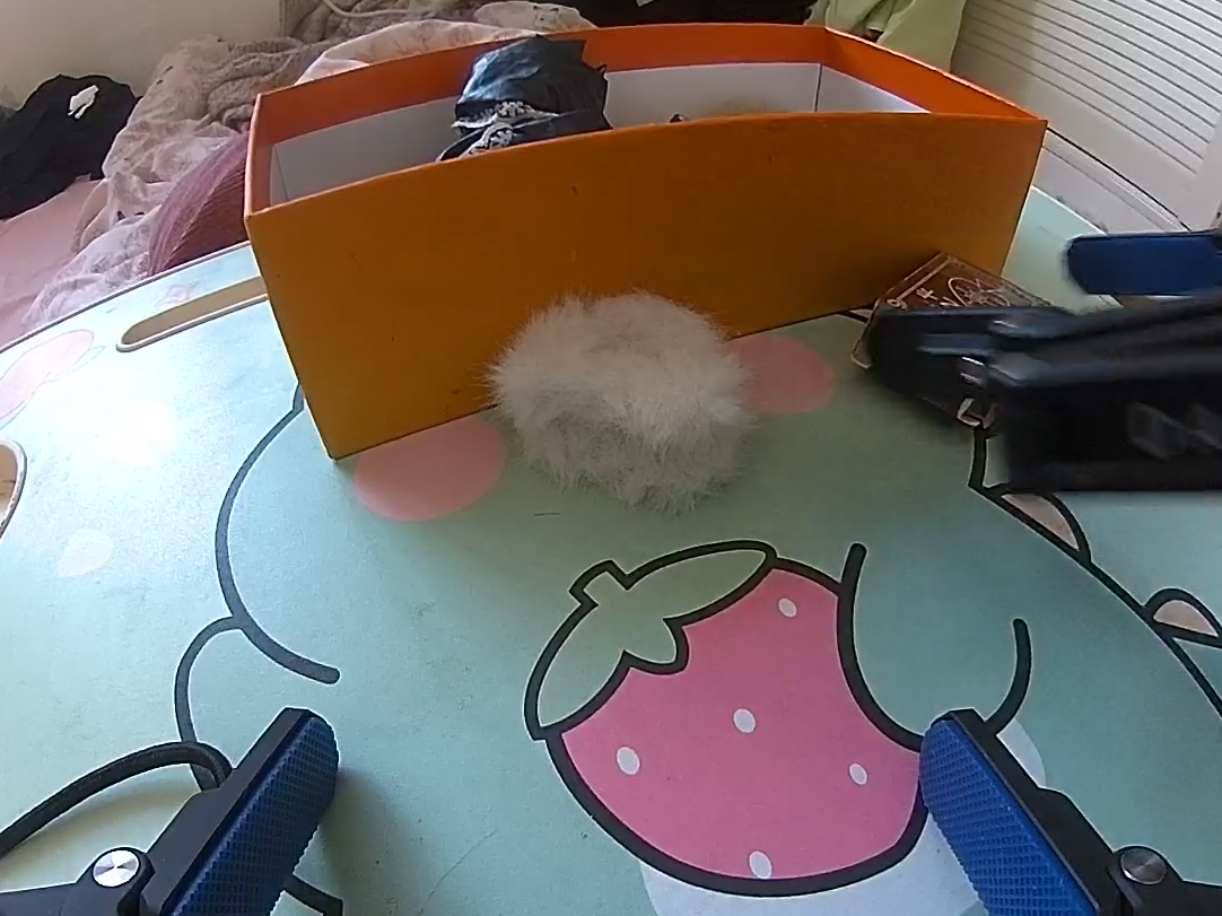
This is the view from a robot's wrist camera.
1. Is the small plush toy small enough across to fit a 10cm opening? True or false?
true
